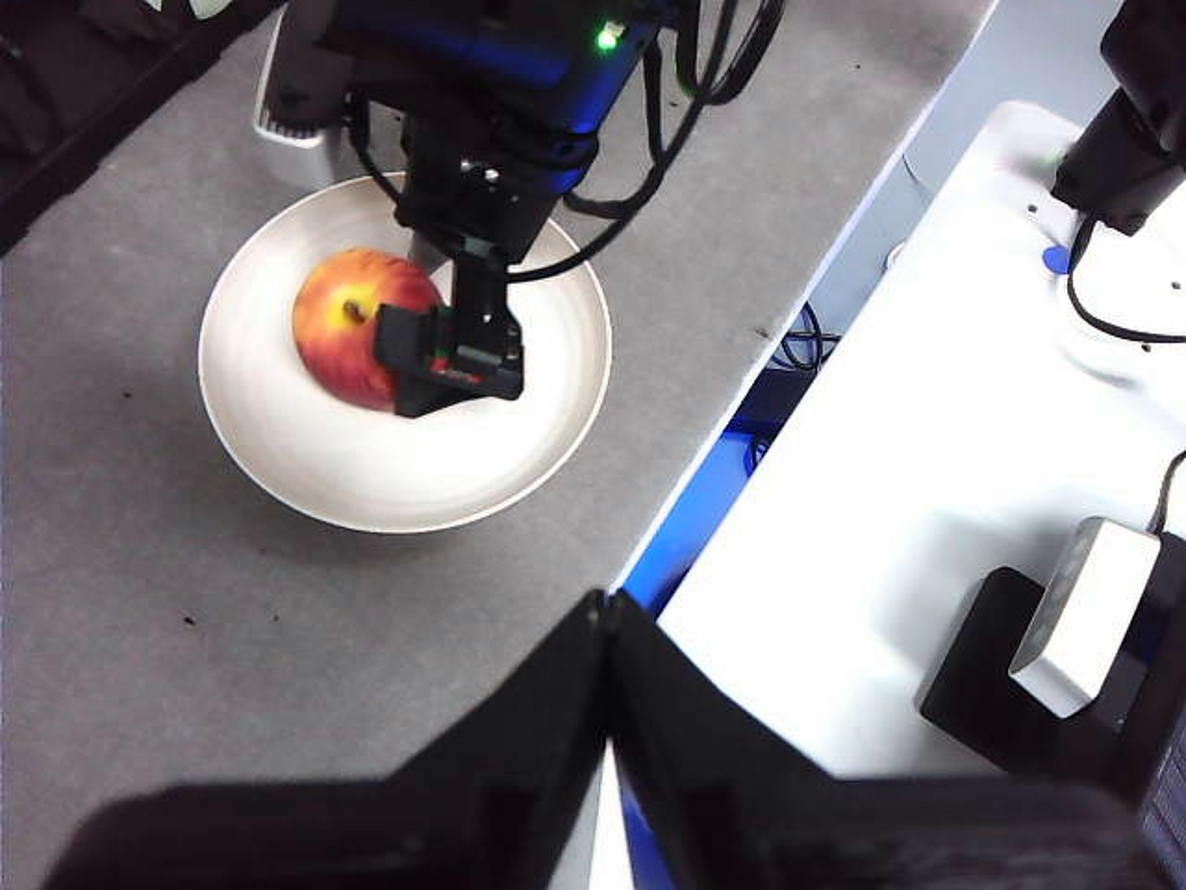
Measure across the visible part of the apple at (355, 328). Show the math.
True size ~ 7.0 cm
Opposite edges: (328, 390), (389, 255)
Size in the image = sqrt((389 - 328)**2 + (390 - 255)**2) = 148 px
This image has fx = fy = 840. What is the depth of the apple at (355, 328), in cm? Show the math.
Distance from the camera = focal length * true size / size in the image = 840 * 7.0 / 148 = 39.7 cm
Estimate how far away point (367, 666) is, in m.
0.384
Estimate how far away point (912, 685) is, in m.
0.404
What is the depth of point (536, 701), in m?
0.093
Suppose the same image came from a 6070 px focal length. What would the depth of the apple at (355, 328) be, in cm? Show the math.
Distance from the camera = focal length * true size / size in the image = 6070 * 7.0 / 148 = 287.1 cm
